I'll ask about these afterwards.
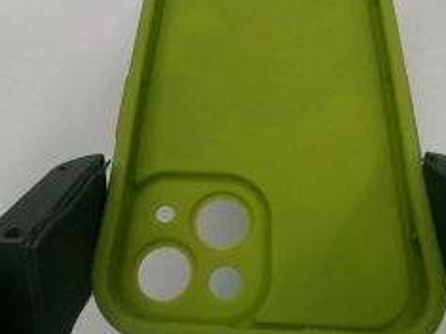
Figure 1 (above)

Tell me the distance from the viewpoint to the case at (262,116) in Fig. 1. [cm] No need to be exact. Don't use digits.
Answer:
ten centimetres
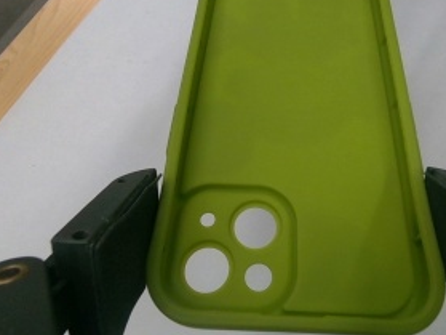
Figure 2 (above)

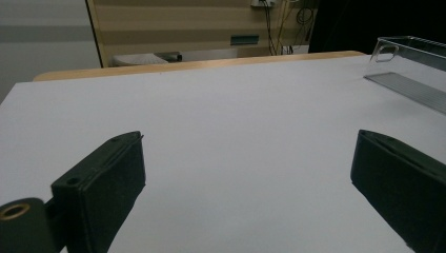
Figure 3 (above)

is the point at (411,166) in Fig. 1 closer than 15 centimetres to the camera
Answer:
yes
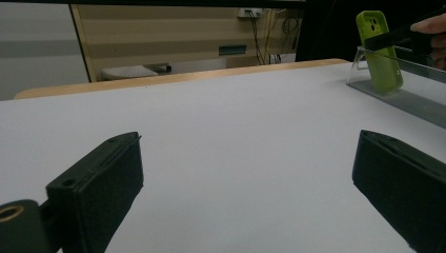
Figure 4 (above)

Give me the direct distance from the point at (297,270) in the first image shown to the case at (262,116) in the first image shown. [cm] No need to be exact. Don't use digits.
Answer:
four centimetres
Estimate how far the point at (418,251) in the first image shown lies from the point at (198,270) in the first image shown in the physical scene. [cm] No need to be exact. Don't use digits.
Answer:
four centimetres
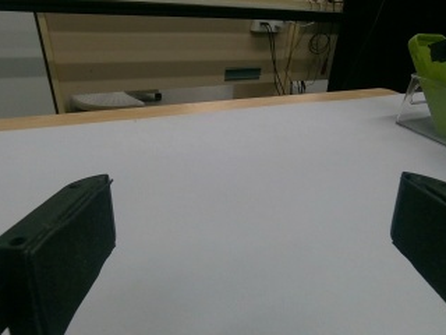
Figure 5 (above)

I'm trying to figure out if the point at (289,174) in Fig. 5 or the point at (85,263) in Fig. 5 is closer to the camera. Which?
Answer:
the point at (85,263) in Fig. 5
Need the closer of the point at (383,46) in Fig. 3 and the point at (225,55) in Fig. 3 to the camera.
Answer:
the point at (383,46) in Fig. 3
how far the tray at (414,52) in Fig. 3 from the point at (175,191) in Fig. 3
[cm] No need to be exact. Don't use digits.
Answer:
forty-one centimetres
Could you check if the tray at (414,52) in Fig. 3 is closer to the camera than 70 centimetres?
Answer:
yes
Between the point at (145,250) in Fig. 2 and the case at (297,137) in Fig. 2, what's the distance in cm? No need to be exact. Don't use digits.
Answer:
five centimetres
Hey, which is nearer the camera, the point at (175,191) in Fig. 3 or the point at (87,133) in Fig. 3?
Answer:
the point at (175,191) in Fig. 3
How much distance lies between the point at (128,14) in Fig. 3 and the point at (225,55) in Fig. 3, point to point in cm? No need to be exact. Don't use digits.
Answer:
sixty-five centimetres
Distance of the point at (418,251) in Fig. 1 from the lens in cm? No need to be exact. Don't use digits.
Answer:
eight centimetres
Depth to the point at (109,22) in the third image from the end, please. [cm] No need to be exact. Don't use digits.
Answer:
one hundred twenty centimetres
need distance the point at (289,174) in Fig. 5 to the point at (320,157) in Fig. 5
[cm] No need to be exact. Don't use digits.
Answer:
six centimetres
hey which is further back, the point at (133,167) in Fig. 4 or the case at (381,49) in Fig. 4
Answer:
the case at (381,49) in Fig. 4
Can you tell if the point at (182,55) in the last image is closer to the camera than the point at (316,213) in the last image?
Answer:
no
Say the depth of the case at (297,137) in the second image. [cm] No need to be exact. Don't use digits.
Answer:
ten centimetres
